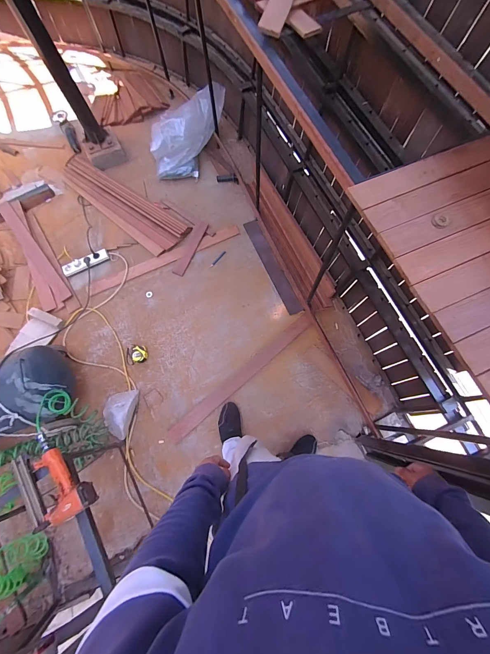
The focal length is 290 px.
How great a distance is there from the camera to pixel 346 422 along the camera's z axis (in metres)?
1.281

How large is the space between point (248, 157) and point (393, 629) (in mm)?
1990

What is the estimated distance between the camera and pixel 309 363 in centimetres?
135.0

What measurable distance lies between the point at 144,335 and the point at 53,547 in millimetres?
887

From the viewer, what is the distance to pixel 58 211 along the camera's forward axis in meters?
1.686

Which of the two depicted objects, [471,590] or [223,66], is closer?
[471,590]

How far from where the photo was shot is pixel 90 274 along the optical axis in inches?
59.57

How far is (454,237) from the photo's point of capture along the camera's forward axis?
588 millimetres

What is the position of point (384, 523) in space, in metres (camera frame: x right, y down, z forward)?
(0.129, 0.181, 0.267)

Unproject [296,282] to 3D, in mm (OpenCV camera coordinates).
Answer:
(258, -224, 1416)

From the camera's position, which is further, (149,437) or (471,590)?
(149,437)

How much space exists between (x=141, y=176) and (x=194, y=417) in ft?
4.718

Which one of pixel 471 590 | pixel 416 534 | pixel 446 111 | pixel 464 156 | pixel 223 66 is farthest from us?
pixel 223 66

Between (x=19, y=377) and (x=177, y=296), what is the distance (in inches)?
28.06

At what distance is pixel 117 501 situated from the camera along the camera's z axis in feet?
4.000

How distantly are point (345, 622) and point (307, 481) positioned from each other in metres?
0.166

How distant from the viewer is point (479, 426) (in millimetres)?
975

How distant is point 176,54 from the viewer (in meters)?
1.837

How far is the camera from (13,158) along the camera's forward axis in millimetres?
1837

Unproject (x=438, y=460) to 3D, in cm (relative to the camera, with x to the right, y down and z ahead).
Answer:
(48.2, 32.8, 70.9)

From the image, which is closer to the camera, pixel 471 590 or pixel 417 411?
pixel 471 590

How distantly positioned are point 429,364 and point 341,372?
0.331m

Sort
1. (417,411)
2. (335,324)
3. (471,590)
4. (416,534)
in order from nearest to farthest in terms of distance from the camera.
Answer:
1. (471,590)
2. (416,534)
3. (417,411)
4. (335,324)
